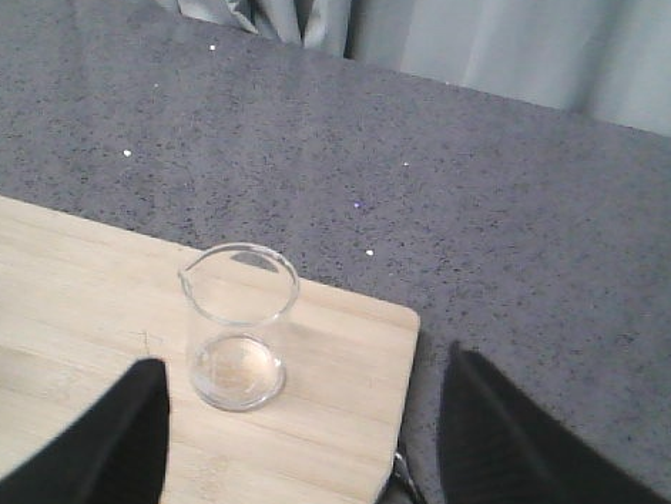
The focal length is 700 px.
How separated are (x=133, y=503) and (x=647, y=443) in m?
0.328

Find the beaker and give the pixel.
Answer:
[235,331]

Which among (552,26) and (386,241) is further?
(552,26)

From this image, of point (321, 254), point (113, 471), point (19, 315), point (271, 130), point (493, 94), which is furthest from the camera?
point (493, 94)

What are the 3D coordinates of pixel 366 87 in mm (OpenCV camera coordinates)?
(27, -143, 600)

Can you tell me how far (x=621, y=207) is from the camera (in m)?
0.513

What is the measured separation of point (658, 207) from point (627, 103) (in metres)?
0.135

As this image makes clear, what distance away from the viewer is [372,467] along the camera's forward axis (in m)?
0.303

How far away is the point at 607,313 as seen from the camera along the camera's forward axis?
16.71 inches

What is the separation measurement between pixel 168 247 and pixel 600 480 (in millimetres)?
332

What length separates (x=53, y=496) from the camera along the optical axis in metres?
0.074

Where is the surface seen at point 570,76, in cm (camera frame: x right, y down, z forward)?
(20.3, -15.2, 60.4)

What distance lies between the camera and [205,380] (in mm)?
309

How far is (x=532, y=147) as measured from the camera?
561 mm

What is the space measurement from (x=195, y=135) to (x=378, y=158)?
5.36 inches

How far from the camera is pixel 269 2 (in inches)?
24.52

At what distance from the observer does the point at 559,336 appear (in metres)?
0.404

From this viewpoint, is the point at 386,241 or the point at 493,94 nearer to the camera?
the point at 386,241
